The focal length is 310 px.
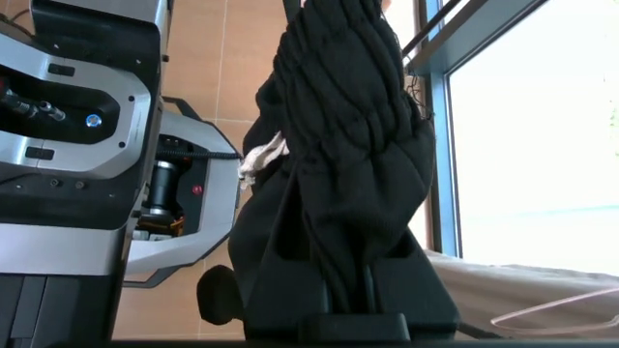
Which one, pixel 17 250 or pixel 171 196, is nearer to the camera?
pixel 17 250

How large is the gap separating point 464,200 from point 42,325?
4.833ft

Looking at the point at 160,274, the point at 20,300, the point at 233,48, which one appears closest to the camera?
the point at 20,300

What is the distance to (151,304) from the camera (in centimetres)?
108.8

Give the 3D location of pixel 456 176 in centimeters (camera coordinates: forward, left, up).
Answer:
(140.7, -67.2, -0.8)

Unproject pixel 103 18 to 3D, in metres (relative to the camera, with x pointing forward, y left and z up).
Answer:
(0.388, 0.258, 0.197)

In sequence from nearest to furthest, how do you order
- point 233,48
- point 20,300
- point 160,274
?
1. point 20,300
2. point 160,274
3. point 233,48

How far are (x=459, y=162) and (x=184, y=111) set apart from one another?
1179 millimetres

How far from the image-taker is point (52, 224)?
0.34 metres

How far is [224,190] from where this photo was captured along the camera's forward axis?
3.303 feet

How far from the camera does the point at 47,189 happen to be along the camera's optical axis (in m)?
0.36

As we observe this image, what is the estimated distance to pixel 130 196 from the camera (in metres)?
0.38

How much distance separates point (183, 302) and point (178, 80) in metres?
0.84

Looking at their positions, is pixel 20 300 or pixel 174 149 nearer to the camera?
pixel 20 300

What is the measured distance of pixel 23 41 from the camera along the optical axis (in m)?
0.36

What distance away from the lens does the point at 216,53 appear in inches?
50.29

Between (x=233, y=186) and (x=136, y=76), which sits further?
(x=233, y=186)

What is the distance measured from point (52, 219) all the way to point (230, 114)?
3.175ft

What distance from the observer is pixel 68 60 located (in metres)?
0.37

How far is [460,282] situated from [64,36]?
102.4 cm

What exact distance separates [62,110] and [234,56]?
1.00 metres

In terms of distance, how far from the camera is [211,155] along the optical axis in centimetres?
99.9

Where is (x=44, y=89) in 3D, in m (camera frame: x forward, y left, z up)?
(0.366, 0.315, 0.102)
